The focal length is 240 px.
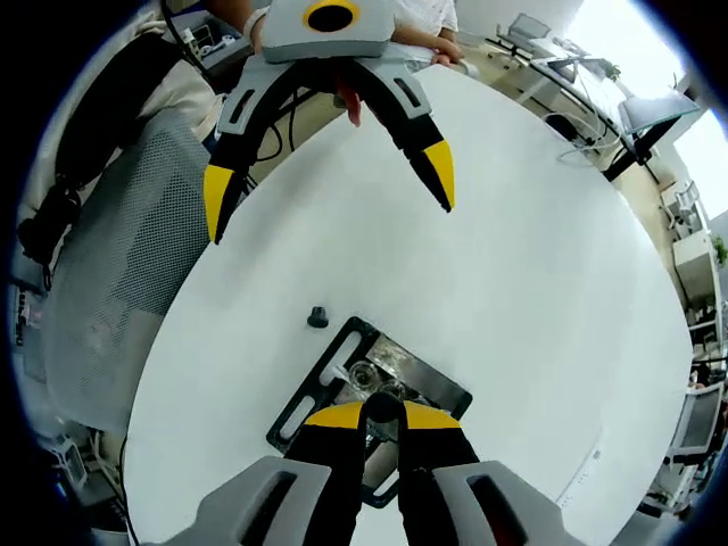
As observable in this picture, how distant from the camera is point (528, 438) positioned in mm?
190

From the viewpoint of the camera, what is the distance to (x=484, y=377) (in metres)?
0.20

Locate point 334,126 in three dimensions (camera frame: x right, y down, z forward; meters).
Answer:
(-0.054, -0.219, 0.267)

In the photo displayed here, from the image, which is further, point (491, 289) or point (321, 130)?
point (321, 130)

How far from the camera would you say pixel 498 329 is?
0.22 metres

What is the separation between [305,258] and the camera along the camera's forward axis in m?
0.22

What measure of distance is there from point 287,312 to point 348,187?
14.6 centimetres

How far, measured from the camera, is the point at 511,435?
19.1cm

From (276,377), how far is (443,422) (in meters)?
0.17

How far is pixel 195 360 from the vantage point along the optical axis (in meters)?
0.20

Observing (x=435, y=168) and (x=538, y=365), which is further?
(x=538, y=365)

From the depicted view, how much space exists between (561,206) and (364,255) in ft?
0.97

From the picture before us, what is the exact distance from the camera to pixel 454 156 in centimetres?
26.2

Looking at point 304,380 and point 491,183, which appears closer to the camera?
point 304,380

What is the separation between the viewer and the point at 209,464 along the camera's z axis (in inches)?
6.68

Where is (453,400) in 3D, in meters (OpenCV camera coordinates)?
(0.058, 0.083, 0.159)

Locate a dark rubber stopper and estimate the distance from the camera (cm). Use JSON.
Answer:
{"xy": [380, 404], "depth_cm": 11.7}

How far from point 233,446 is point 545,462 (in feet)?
1.18
